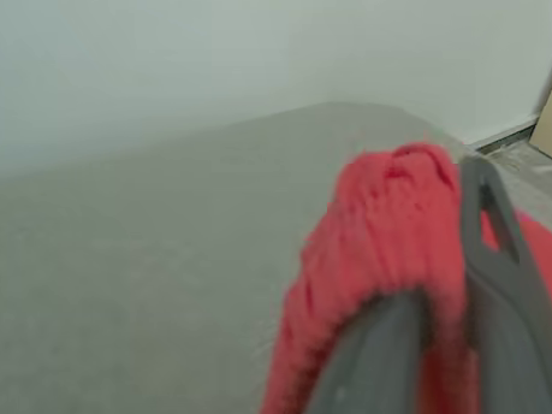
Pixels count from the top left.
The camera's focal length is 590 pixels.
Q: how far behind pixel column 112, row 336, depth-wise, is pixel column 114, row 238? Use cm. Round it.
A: About 6 cm.
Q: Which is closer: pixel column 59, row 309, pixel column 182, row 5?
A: Pixel column 59, row 309.
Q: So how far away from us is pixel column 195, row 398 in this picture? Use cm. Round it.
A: About 29 cm.
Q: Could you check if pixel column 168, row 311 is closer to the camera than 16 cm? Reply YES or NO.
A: NO.
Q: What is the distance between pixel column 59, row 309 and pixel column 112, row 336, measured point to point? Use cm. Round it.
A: About 3 cm.
